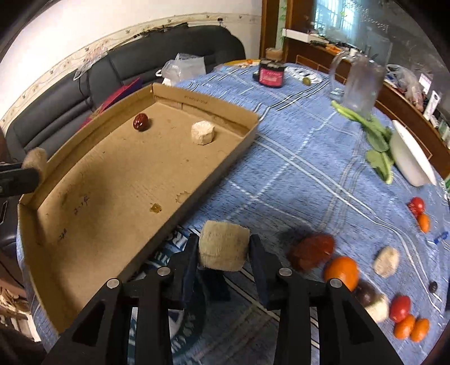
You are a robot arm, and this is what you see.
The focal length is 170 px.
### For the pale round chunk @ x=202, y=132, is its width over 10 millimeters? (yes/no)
Yes.

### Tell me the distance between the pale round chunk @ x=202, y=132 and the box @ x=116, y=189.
117 millimeters.

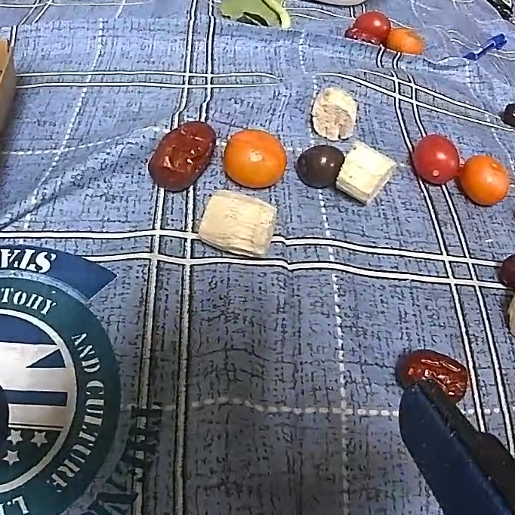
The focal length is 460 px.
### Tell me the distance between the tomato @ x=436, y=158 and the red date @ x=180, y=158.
150 millimeters.

